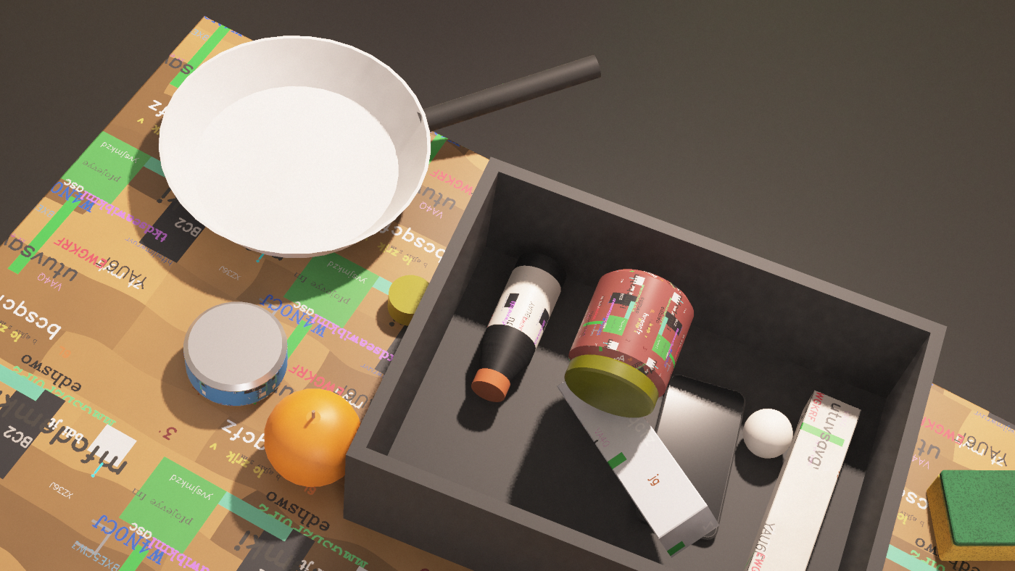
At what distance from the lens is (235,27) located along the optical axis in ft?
8.166

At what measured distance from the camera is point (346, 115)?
1.484 metres

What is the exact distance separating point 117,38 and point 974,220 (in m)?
1.349

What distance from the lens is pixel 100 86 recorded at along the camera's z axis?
7.881 ft

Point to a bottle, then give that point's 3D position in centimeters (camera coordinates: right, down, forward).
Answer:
[518, 324], at (0.9, 3.3, 133.4)

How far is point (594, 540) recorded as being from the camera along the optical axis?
116.3cm

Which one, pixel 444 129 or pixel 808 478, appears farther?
pixel 444 129

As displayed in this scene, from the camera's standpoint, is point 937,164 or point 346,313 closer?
point 346,313

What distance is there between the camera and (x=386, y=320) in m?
1.379

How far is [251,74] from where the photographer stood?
1477mm

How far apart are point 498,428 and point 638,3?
1.414 meters

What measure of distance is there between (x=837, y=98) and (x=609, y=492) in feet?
4.556

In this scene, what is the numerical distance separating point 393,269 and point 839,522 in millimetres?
441

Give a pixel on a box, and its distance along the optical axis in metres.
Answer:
[647,474], 1.241 metres

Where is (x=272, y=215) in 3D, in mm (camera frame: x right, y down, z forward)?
(-210, -62, 1418)

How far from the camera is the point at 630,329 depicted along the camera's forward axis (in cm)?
123.1

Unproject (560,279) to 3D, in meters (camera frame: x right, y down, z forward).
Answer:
(0.045, -0.005, 1.374)

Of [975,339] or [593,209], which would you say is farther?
[975,339]

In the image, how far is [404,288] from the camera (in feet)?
4.505
